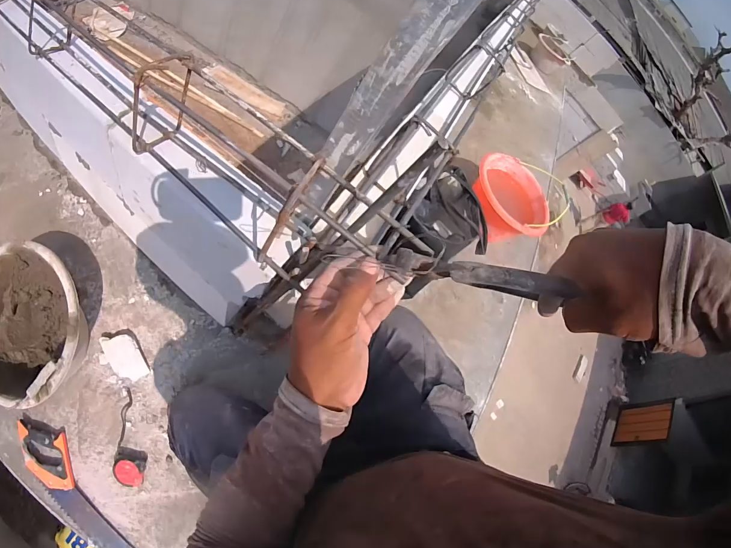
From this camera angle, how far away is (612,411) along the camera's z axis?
5622 millimetres

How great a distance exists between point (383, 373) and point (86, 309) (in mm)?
618

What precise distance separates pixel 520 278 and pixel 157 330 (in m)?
0.70

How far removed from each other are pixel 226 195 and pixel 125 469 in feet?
1.92

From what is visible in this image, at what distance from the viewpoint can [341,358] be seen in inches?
11.18

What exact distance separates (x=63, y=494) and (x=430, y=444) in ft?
2.43

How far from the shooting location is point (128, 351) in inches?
24.30

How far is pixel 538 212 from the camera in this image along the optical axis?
113.2 centimetres

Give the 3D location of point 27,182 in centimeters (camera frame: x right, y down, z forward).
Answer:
(-79.9, -21.7, 57.8)

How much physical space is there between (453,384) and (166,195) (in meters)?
0.51

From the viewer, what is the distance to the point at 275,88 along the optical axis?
4246 millimetres

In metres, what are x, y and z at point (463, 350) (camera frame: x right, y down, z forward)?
(0.272, 0.214, 0.991)

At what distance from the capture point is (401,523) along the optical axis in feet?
0.83

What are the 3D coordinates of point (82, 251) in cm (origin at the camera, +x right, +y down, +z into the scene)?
(-62.8, -4.9, 64.6)

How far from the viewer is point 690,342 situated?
0.16 m

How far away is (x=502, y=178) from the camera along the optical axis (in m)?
1.13

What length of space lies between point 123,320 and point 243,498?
1.791 feet

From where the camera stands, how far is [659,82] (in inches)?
255.26
